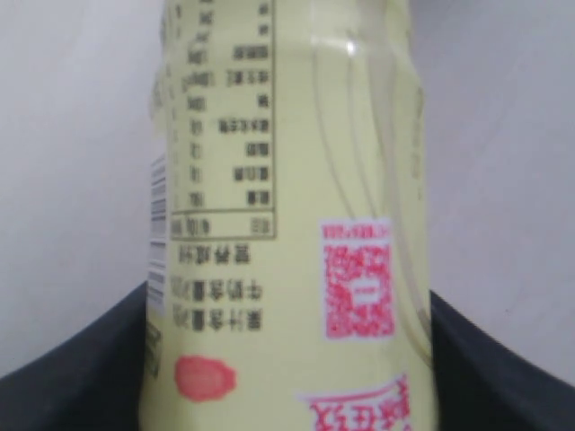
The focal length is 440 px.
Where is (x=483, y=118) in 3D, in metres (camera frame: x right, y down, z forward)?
(0.105, -0.041, 0.237)

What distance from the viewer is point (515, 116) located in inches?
9.27

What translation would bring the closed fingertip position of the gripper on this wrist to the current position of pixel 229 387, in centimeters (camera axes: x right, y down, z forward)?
(-1.0, -0.4, -5.4)

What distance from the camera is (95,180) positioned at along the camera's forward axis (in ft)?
0.857

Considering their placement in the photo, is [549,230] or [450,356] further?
[549,230]

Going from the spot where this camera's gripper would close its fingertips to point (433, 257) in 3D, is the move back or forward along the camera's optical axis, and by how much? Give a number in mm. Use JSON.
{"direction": "forward", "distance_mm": 115}

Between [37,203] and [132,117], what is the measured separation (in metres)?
0.077

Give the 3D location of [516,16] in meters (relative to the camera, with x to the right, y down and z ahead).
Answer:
(0.123, -0.096, 0.239)

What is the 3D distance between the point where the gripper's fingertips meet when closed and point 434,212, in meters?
0.142

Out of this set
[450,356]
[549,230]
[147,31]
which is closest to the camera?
[450,356]

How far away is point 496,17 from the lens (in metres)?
0.240

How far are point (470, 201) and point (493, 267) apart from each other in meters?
0.036

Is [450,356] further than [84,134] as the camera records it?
No

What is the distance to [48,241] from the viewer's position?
26.2 cm

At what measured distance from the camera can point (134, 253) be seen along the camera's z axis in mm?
254

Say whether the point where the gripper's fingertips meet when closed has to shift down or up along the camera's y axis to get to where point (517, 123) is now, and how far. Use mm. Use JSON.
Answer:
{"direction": "up", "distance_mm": 70}

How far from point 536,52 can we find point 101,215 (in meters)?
0.257

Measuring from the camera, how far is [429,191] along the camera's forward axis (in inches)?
9.36

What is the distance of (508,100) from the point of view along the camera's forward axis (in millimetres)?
237

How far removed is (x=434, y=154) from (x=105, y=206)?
0.618 feet

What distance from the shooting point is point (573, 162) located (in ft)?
0.756

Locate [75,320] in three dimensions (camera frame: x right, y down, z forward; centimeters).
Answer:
(-12.0, 7.1, 25.6)

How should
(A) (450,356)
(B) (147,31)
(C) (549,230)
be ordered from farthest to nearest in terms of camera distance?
(B) (147,31) → (C) (549,230) → (A) (450,356)

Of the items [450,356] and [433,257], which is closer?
[450,356]

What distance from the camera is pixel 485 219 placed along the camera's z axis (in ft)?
0.765

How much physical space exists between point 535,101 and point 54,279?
0.284 meters

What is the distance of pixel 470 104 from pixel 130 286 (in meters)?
0.213
